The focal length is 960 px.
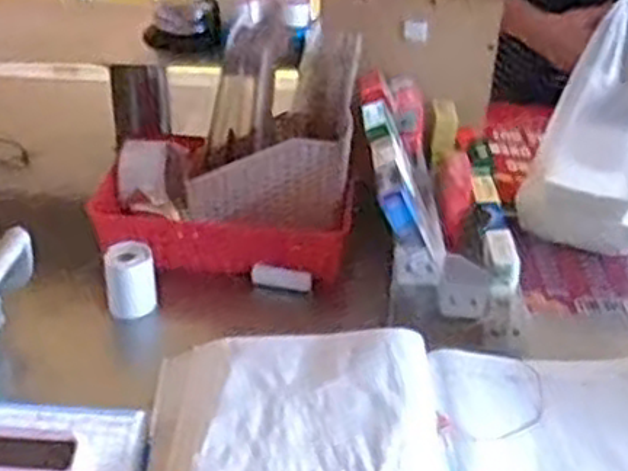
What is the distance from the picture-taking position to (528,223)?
1077 millimetres

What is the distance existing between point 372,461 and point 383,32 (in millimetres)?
540

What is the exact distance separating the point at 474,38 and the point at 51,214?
486 mm

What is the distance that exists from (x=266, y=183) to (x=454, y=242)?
0.206 metres

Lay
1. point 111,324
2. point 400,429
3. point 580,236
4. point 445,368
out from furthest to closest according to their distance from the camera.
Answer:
point 580,236 > point 111,324 > point 445,368 > point 400,429

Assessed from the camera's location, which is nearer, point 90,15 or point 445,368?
point 445,368

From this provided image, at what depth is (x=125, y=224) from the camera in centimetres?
98.4

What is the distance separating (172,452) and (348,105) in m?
0.409

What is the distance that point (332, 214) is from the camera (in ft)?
3.320

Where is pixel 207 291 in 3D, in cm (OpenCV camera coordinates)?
(-10.8, 5.8, 99.6)

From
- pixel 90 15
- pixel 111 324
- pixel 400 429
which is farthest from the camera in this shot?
pixel 90 15

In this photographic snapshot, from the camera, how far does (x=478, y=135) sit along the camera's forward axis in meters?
1.077

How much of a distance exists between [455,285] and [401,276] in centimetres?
5.4

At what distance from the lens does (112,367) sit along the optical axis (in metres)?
0.934

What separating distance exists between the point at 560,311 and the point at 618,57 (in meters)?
0.273

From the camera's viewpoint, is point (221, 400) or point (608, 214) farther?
point (608, 214)

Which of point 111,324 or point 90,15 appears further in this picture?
point 90,15

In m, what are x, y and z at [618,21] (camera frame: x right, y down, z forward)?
(0.313, -0.220, 0.983)

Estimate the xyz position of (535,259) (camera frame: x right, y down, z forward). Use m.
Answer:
(0.246, 0.026, 1.052)

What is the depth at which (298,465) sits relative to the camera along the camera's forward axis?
2.353ft

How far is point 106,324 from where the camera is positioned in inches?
37.11

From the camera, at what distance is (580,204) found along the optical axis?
3.403ft

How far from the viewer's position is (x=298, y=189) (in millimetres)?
1006
